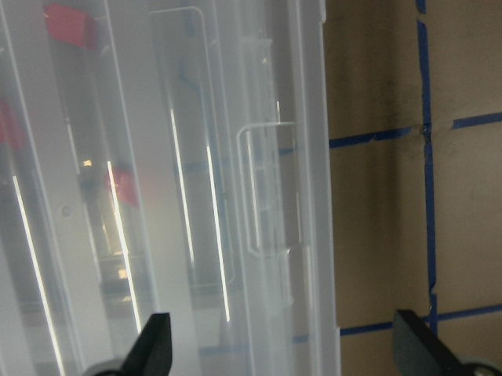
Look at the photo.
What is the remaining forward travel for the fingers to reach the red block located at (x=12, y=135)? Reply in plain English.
The approach depth from the fingertips to the red block located at (x=12, y=135) is about 110 millimeters.
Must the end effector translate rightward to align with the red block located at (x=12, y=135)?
no
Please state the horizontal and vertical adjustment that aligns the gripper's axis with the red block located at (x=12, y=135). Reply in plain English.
Aligning the claw with the red block located at (x=12, y=135) in the end effector's frame takes 185 millimeters left and 87 millimeters up.
